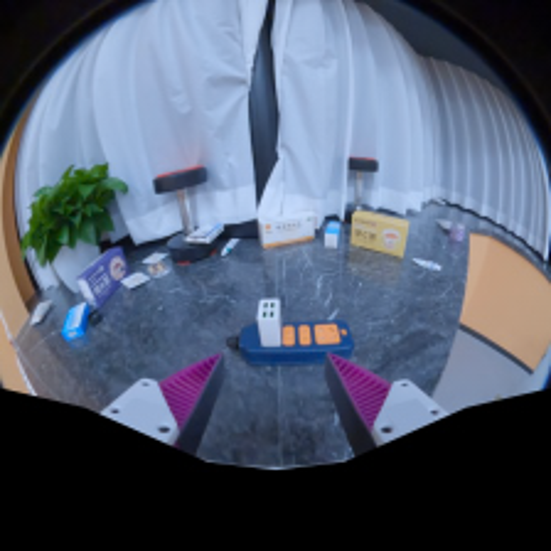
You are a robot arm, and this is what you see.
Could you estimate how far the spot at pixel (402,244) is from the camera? 0.534 meters from the camera.
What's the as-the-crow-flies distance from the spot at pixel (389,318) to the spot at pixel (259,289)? Roughly 0.278 meters in a straight line.
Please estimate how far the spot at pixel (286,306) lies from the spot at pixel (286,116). They're about 0.550 meters apart.
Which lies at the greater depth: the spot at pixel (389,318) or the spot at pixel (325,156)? The farther one is the spot at pixel (325,156).
